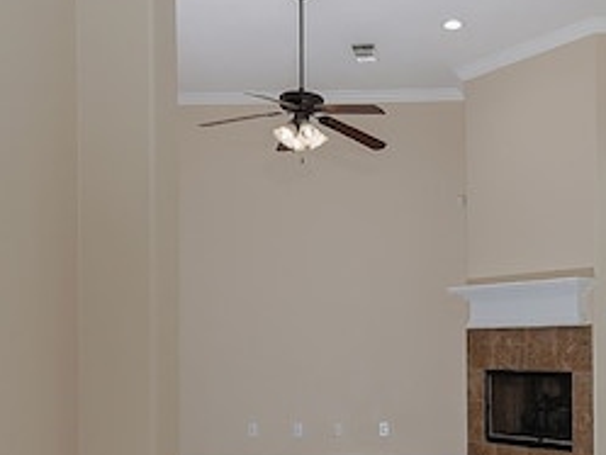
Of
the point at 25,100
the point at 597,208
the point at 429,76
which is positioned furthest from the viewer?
the point at 429,76

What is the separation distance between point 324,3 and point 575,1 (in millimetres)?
1578

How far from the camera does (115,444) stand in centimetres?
328

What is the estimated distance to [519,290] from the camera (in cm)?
743

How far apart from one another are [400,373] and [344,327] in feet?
2.04

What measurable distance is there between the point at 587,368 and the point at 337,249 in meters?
2.74

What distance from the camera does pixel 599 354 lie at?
22.5 ft

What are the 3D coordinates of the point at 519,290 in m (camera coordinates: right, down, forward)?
(1.58, 0.46, 7.43)

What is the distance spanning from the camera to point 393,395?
8.75m

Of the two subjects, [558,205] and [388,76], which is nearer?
[558,205]

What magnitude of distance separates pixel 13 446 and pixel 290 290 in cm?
618

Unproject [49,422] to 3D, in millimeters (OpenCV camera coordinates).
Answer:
(-745, 576, 3086)

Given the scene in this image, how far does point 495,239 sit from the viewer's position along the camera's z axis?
25.6ft

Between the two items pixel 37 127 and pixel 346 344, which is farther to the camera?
pixel 346 344

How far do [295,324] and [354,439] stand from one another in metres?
1.10

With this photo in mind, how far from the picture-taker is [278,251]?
9039 mm

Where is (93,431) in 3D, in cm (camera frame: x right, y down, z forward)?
(-66, 65, 329)

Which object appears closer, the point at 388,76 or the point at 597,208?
the point at 597,208

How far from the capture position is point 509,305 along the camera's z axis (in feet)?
24.9

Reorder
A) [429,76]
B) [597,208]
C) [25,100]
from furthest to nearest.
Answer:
1. [429,76]
2. [597,208]
3. [25,100]

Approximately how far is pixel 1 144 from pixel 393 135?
6289mm

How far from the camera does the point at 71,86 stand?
11.0 feet

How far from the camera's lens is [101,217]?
3.34 meters
